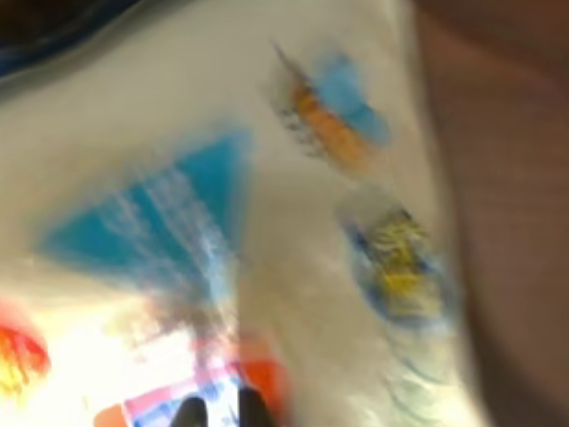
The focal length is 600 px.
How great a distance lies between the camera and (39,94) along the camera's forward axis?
0.322 feet

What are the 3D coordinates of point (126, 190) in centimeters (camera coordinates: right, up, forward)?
(-2.9, 0.4, 10.5)

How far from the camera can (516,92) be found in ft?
0.431

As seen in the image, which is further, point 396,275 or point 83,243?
point 396,275

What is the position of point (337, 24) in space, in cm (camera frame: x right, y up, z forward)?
(0.9, 3.4, 11.1)

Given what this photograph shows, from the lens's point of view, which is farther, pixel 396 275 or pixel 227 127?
pixel 396 275

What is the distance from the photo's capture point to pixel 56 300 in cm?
10.5

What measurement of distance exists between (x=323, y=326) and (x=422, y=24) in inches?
2.50

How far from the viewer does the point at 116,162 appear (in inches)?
4.10

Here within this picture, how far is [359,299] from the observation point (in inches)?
5.18

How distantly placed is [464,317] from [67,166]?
0.104 m

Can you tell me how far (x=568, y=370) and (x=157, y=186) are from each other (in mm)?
130

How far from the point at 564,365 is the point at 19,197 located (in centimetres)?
14.8

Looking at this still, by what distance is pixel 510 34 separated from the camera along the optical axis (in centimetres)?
12.5

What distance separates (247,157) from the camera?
11.3 centimetres

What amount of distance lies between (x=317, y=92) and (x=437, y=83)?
27mm

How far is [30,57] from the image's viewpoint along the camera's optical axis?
0.320ft

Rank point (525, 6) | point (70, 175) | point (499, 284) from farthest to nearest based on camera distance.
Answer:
point (499, 284) → point (525, 6) → point (70, 175)

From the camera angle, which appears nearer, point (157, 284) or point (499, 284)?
point (157, 284)

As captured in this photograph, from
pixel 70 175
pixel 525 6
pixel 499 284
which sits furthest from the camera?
pixel 499 284

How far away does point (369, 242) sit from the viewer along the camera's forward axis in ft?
0.423

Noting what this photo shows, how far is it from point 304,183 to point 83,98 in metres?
0.045

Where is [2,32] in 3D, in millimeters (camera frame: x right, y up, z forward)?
(-48, 31, 98)
